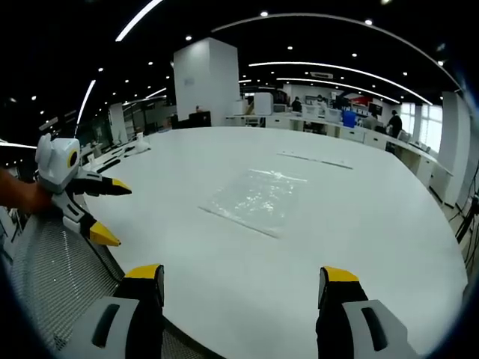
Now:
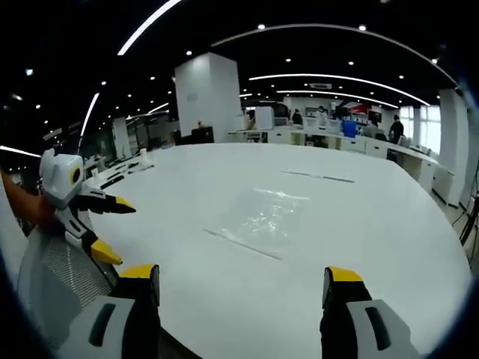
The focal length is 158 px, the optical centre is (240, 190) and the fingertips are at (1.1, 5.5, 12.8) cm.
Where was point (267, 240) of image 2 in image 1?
[264, 219]
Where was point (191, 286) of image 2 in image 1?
[186, 267]
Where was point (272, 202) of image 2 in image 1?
[270, 182]
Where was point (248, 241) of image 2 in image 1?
[244, 220]
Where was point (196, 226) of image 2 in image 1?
[192, 205]
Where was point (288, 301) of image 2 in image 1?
[285, 281]
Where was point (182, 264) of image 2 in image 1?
[178, 244]
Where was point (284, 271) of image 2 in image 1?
[281, 250]
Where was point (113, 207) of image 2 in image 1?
[109, 189]
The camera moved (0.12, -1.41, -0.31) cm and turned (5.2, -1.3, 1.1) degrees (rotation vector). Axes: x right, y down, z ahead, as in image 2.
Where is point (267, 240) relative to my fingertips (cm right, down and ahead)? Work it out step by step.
In image 1: (264, 219)
Lens distortion: small
Without the rotation = (264, 219) rotated by (-5.2, 1.3, -1.1) degrees = (269, 234)
Disparity in y = 234 - 240 = -6 px, too small to triangulate
Depth by eye: about 26.3 cm
Right of the camera: about 4.7 cm
Down from the camera: about 8.6 cm
From the fingertips = (right, down, depth) - fingertips = (4.7, 8.6, 26.3) - (1.1, 5.5, 12.8) = (3.6, 3.1, 13.5) cm
Is that point where the fingertips would close? no
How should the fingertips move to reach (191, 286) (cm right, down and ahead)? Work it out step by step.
In image 1: (186, 267)
Lens distortion: too large to triangulate
Depth by eye: about 18.2 cm
Right of the camera: about -6.8 cm
Down from the camera: about 13.3 cm
From the fingertips = (right, down, depth) - fingertips = (-6.8, 13.3, 18.2) - (1.1, 5.5, 12.8) = (-7.9, 7.8, 5.4) cm
Is that point where the fingertips would close? no
